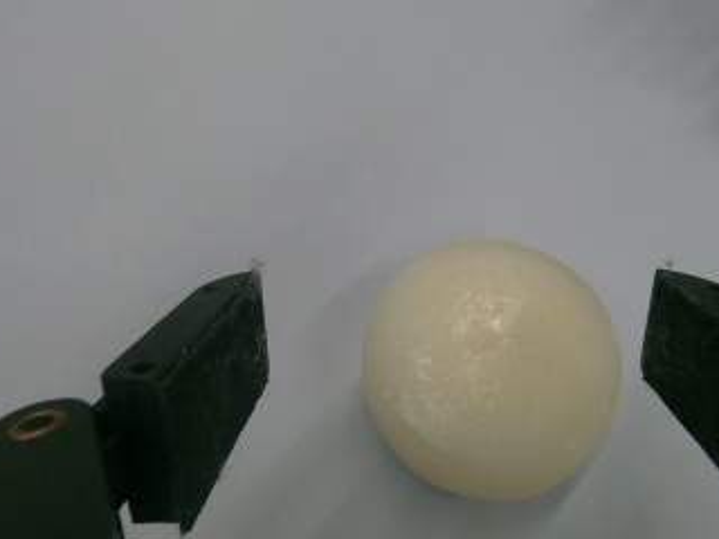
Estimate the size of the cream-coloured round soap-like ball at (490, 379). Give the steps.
Physical span ~ 6.6 cm
Edge pixels: (471, 497), (513, 243)
Span in pixels = sqrt((513 - 471)**2 + (497 - 243)**2) = 257 px
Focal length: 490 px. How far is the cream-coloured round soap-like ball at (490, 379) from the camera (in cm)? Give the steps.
Depth = focal length * physical span / span in pixels = 490 * 6.6 / 257 = 12.6 cm
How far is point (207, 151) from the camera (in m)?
0.197
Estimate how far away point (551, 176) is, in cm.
19.2
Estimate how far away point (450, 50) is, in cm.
22.9
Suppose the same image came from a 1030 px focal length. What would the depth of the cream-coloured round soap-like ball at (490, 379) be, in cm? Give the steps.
Depth = focal length * physical span / span in pixels = 1030 * 6.6 / 257 = 26.5 cm
